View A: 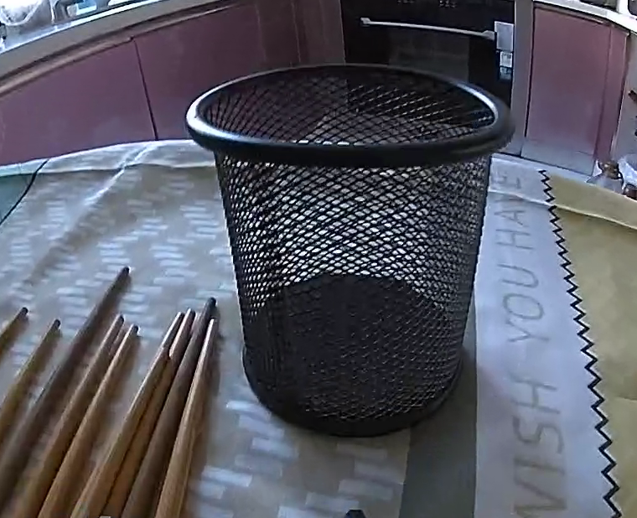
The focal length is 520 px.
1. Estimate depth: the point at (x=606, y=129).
76.6 inches
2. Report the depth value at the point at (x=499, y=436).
6.2 inches
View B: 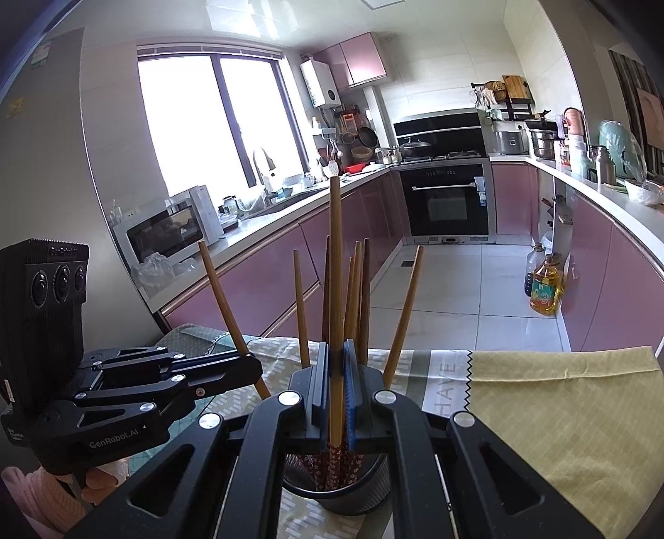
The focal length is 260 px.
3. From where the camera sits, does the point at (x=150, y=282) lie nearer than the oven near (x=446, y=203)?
Yes
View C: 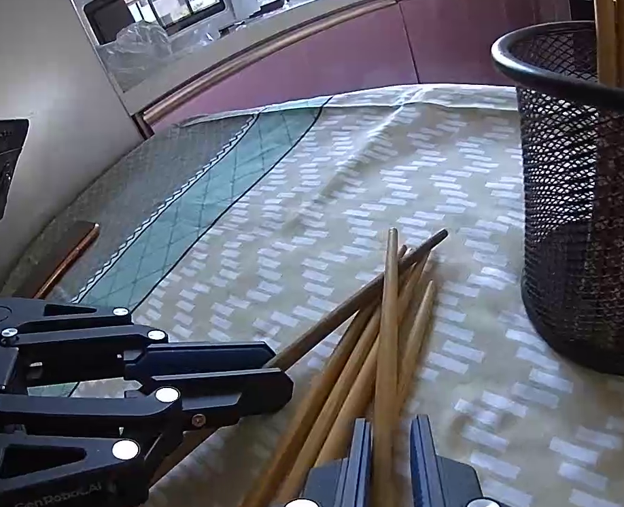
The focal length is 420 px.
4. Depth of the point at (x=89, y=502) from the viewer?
3.2 inches
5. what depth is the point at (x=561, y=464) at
3.7 inches
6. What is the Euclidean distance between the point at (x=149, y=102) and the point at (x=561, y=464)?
27.6 inches
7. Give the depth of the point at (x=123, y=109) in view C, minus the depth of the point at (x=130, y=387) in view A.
13.6 inches
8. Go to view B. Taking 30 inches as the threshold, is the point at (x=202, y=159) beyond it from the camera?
Yes
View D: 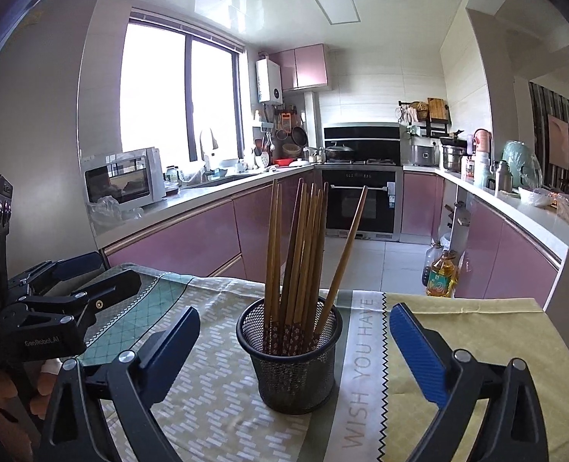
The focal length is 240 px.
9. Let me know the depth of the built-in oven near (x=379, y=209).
86.9 inches
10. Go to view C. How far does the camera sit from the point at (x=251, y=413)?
5.5 inches
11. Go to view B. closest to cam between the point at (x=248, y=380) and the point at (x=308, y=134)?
The point at (x=248, y=380)
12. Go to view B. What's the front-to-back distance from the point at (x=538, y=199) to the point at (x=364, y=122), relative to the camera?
37.8 inches
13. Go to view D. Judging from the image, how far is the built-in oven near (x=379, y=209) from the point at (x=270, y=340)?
88.4 inches
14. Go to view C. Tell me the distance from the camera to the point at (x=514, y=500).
3.7 inches
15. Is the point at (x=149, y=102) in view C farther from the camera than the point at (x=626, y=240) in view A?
Yes
